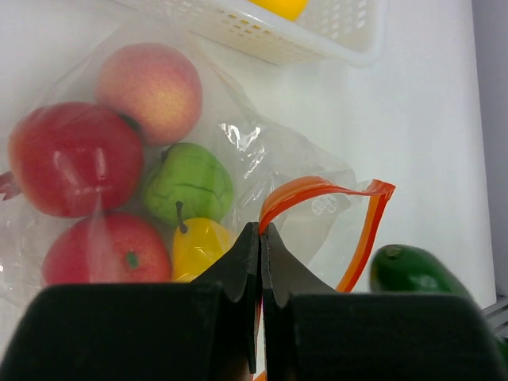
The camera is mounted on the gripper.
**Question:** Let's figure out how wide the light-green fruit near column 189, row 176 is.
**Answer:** Approx. 6 cm

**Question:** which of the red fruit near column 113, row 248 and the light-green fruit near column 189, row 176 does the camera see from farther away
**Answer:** The light-green fruit

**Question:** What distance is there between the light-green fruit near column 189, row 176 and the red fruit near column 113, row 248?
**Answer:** Approx. 7 cm

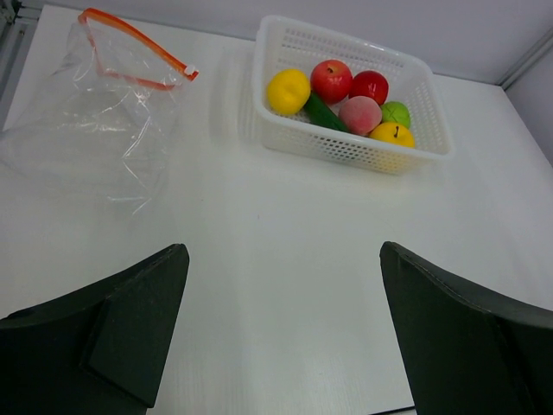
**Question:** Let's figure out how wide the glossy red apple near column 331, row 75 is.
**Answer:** Approx. 8 cm

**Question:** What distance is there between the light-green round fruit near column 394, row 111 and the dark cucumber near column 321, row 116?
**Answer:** Approx. 14 cm

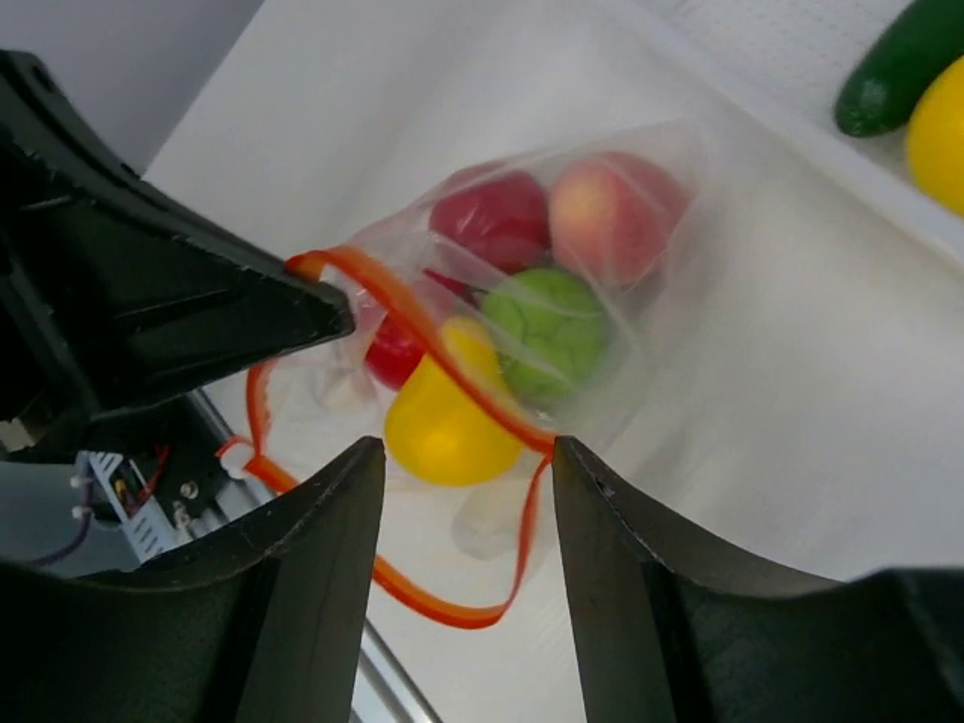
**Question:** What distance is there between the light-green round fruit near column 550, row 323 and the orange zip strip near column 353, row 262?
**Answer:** Approx. 14 cm

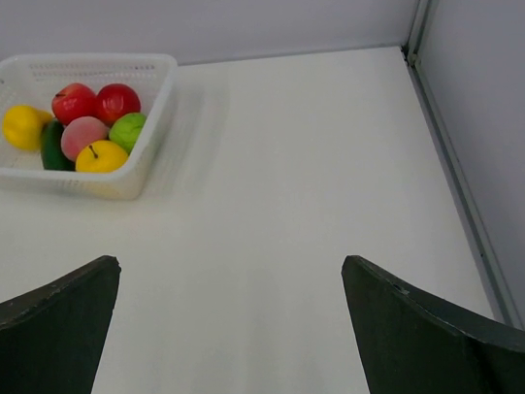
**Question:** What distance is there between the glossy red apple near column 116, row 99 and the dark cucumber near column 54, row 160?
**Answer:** Approx. 14 cm

